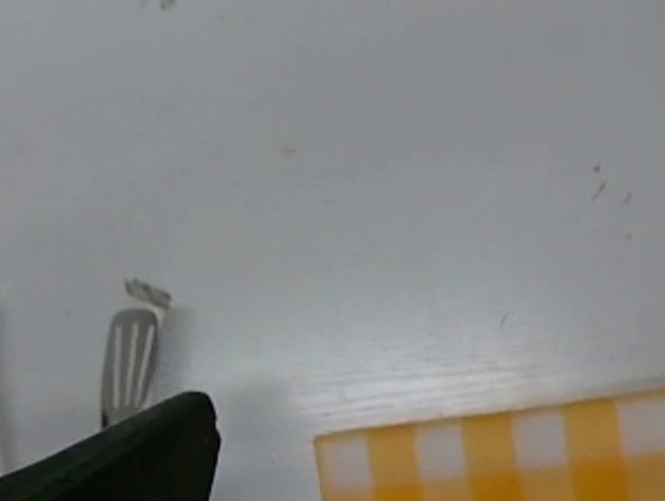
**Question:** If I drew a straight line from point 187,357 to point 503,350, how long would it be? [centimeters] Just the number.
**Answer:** 17.9

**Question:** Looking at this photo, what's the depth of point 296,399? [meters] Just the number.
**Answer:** 0.473

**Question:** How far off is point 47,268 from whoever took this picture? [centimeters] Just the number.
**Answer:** 54.5

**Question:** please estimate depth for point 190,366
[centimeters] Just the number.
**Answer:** 50.1

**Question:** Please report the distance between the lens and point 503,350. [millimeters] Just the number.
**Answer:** 431

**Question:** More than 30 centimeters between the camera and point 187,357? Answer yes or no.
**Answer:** Yes

